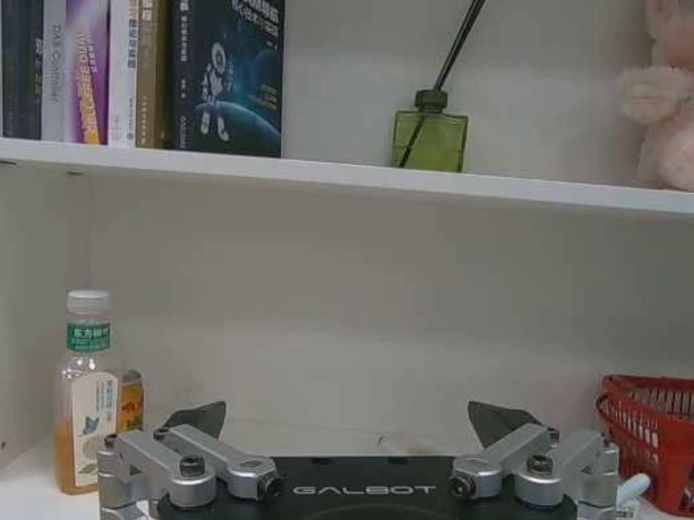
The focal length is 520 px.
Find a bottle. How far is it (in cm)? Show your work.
Pixel: (86, 380)
Edges: (78, 492), (96, 291)
Size in the image = sqrt((96 - 78)^2 + (492 - 291)^2) = 202 px
True size: about 20.3 cm
Depth = focal length * true size / size in the image = 520 * 20.3 / 202 = 52.3 cm
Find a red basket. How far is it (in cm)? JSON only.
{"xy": [660, 420], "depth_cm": 55.3}
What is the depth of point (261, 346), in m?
0.72
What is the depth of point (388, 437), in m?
0.71
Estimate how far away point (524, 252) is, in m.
0.69
